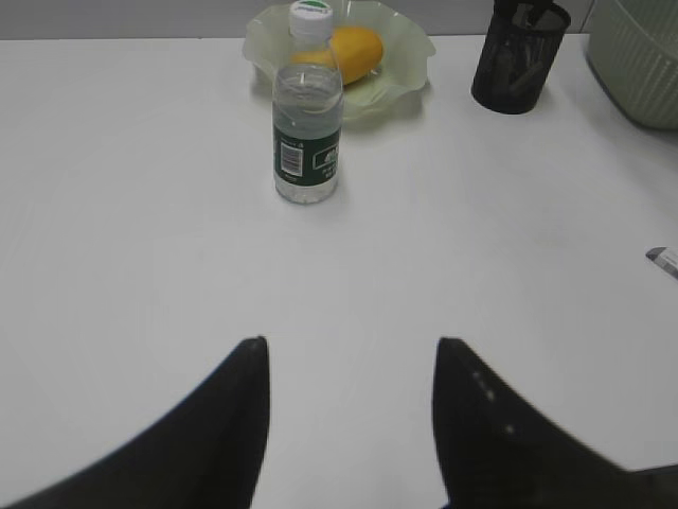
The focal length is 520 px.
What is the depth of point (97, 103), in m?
0.55
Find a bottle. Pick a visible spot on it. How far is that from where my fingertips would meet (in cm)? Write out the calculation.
Where the fingertips would meet: at (351, 390), depth ~ 12.0 cm
Bottle: at (307, 89), depth ~ 38.6 cm
Ahead = object depth - fingertip depth = 38.6 - 12.0 = 26.6 cm
Right of the fingertips ~ -2.6 cm
Down from the fingertips ~ -14.4 cm
Distance = sqrt(ahead**2 + right**2 + down**2) = sqrt(26.6**2 + (-2.6)**2 + (-14.4)**2) = 30.4 cm
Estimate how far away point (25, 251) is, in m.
0.41
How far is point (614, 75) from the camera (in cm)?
60.7
